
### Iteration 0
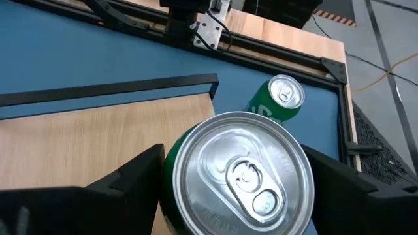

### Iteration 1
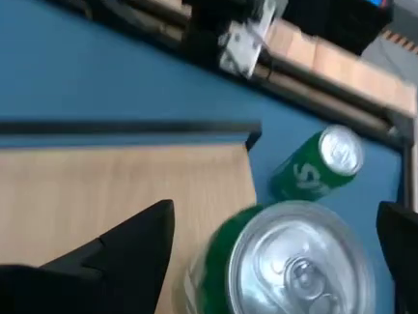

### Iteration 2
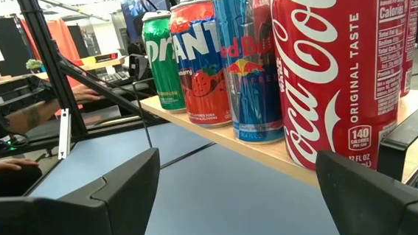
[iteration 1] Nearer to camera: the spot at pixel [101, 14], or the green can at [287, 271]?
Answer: green can at [287, 271]
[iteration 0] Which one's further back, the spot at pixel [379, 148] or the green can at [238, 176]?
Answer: spot at pixel [379, 148]
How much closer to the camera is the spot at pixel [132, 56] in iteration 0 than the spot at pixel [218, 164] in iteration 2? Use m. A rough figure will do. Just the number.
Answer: 0.09
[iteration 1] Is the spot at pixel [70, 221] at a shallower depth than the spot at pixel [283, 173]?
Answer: Yes.
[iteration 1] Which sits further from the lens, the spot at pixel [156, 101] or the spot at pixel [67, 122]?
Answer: spot at pixel [156, 101]
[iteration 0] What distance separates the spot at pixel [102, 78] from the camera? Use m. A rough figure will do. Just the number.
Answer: 0.39
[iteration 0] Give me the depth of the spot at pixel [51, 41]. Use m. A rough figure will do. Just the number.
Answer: 0.40
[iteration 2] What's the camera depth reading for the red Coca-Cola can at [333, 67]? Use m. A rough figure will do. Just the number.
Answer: 0.14
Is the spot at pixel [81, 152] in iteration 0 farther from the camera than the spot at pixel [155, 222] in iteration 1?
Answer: Yes.
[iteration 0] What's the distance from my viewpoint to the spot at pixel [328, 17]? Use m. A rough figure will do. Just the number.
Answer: 2.13
